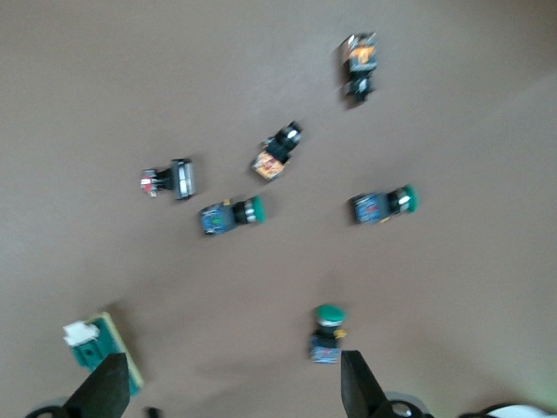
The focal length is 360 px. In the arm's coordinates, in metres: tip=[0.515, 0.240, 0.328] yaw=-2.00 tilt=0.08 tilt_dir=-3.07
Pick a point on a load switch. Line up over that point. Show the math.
Load switch: at (217, 219)
Spot straight below the gripper: (238, 225)
Offset right in the image: about -0.027 m
Offset up in the image: about 0.013 m
Image right, in the arm's axes = (cos(yaw), sin(yaw)) = (cos(-2.00), sin(-2.00)) = (-0.416, -0.909)
Image up, in the arm's axes = (-sin(yaw), cos(yaw)) = (0.909, -0.416)
Move = offset right * image right + offset up * image up = -0.027 * (-0.416, -0.909) + 0.013 * (0.909, -0.416) = (0.023, 0.019) m
Target = tip + move = (0.515, 0.240) + (0.023, 0.019) = (0.538, 0.259) m
Length of the move = sqrt(0.023^2 + 0.019^2) = 0.030 m
Lined up before moving (within 0.02 m)? 0.030 >= 0.02, so no
